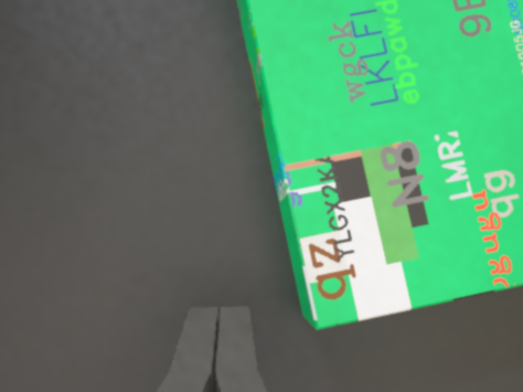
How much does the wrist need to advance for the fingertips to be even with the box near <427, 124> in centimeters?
About 3.7 centimetres, forward only.
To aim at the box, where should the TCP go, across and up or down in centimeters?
Translate 7.1 centimetres right and 5.8 centimetres up.
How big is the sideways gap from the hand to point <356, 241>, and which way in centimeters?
Something like 4.5 centimetres right.
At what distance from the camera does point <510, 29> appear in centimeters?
I'd say 12.7 centimetres.
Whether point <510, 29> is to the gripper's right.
yes
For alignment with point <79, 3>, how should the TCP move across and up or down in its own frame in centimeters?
You'd go 6.1 centimetres left and 9.6 centimetres up.
